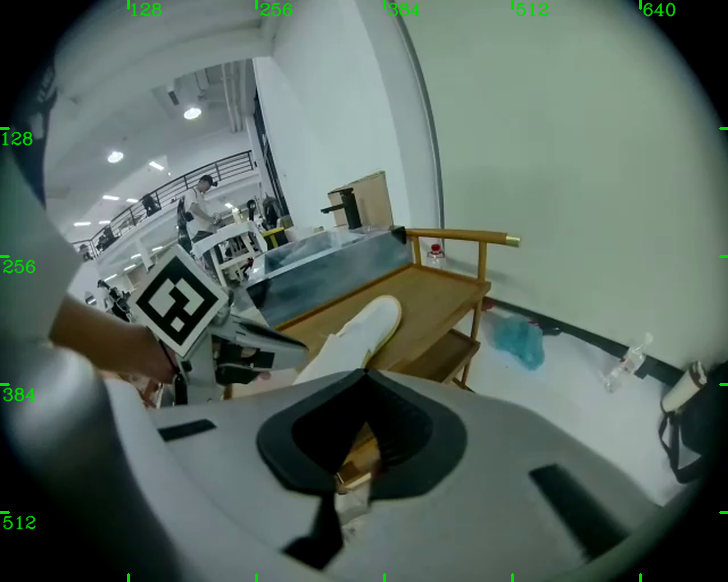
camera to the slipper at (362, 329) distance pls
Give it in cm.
Around 31.5 centimeters
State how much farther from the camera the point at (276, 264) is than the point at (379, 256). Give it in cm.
Around 25.1 centimeters
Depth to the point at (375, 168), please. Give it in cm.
Around 60.8 centimeters
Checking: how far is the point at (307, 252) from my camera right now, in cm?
Around 86.0 centimeters
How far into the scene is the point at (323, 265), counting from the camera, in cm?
Around 45.6 centimeters
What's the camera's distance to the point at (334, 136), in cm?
Around 71.8 centimeters
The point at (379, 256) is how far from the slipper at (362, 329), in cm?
Around 29.4 centimeters
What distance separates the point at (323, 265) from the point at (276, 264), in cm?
Around 48.0 centimeters
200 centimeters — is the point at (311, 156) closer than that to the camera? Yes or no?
Yes
